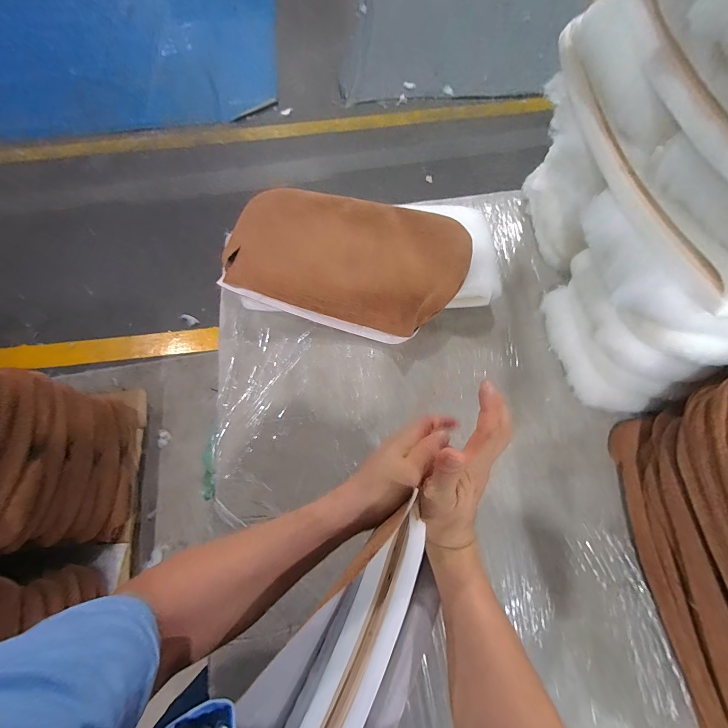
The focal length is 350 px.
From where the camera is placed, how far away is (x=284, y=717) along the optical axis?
0.316m

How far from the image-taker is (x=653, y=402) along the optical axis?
0.534 metres

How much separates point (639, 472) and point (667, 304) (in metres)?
0.271

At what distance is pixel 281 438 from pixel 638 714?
0.596 meters

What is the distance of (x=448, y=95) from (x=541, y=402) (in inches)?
87.46

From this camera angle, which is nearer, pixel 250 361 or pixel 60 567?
pixel 250 361

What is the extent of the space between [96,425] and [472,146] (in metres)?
2.189

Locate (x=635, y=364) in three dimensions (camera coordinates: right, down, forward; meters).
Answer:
(0.376, 0.000, 0.481)

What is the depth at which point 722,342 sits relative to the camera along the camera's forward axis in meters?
0.386

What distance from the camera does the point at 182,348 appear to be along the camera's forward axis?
1.506 meters

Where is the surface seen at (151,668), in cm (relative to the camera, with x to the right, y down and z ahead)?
(-16.7, 23.9, 27.3)

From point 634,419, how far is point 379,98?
7.344 feet

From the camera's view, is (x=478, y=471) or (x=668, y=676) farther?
(x=668, y=676)

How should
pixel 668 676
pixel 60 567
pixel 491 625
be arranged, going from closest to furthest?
pixel 491 625
pixel 668 676
pixel 60 567

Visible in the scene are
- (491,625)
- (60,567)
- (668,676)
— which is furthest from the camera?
(60,567)

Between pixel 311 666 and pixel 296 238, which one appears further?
pixel 296 238

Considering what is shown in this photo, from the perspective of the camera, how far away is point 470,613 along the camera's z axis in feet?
1.059

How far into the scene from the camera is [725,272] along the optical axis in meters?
0.335

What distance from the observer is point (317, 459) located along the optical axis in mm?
566

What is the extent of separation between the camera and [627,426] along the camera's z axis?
1.837 ft

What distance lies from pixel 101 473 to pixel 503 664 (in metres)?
1.238

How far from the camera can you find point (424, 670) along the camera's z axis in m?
0.467

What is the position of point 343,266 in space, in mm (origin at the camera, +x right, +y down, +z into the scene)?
(-38, -178, 638)
